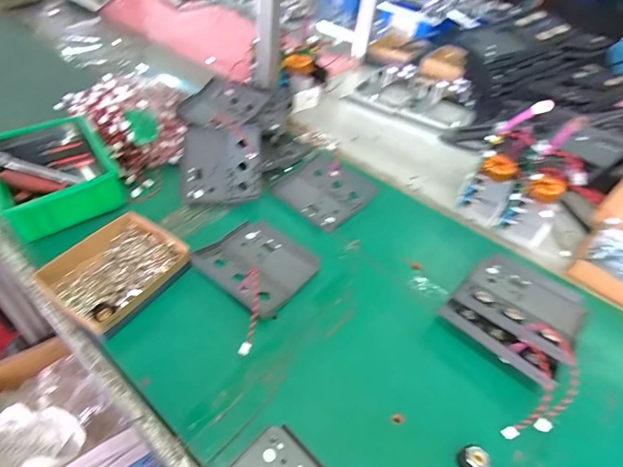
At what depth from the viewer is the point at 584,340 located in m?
0.60

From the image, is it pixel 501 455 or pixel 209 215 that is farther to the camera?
pixel 209 215

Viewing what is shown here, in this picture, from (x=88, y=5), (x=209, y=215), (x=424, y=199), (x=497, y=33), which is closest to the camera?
(x=209, y=215)

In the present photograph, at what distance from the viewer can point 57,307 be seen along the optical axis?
0.50 meters

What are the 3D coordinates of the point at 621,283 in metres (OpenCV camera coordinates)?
(0.504, 0.082, 0.673)

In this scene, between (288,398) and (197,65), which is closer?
(288,398)

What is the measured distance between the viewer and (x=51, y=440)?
27.59 inches

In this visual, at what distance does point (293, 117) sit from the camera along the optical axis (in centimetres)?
94.4

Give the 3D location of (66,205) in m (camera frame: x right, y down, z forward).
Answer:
(-0.384, -0.044, 0.568)

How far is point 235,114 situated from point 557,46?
36.77 inches

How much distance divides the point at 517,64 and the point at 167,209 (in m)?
1.03

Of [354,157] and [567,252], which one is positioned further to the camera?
[354,157]

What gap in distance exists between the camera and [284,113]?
0.91 metres

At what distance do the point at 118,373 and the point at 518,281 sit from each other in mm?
612

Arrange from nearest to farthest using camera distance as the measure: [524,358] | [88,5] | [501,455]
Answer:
1. [501,455]
2. [524,358]
3. [88,5]

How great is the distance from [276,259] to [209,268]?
11.0cm

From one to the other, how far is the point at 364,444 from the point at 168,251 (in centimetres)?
37.9

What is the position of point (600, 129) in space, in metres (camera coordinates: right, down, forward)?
(0.679, -0.246, 0.969)

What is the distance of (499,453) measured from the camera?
47.1cm

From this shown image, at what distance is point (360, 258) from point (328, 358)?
0.20 m

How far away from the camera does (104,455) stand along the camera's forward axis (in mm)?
673

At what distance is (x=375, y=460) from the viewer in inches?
17.74

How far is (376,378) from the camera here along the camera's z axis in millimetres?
522
